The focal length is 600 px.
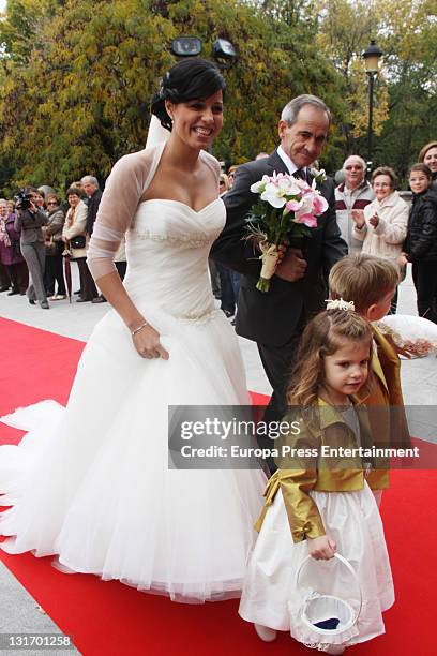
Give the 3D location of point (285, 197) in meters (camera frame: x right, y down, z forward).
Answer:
(0.27, -0.53, 2.46)

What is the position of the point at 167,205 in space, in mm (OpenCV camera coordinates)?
(-200, -483, 2375)

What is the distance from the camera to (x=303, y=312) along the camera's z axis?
9.38ft

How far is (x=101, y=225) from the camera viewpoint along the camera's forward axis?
236cm

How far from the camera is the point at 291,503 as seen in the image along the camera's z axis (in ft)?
6.20

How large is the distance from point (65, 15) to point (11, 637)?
15.2m

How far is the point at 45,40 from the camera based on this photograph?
1534 centimetres

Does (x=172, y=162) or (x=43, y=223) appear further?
(x=43, y=223)

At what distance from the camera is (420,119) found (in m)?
32.6

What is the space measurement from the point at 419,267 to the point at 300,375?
13.1ft

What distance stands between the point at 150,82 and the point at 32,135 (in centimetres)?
336

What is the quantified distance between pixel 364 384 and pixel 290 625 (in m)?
0.84

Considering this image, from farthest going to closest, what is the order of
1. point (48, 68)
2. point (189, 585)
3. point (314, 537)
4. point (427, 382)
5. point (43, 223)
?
point (48, 68) > point (43, 223) > point (427, 382) > point (189, 585) > point (314, 537)

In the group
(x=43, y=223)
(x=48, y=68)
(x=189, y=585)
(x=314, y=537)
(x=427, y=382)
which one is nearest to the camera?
(x=314, y=537)

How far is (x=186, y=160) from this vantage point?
8.14 feet

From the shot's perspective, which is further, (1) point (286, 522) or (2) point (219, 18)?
(2) point (219, 18)

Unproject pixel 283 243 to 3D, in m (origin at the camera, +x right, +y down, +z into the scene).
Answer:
(0.28, -0.37, 2.62)

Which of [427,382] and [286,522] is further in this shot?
[427,382]

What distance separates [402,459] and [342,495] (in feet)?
4.12

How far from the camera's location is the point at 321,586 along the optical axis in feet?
6.37

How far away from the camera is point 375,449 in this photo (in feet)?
7.29

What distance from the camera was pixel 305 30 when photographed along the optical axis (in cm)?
2319

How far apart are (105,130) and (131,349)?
14.4 metres
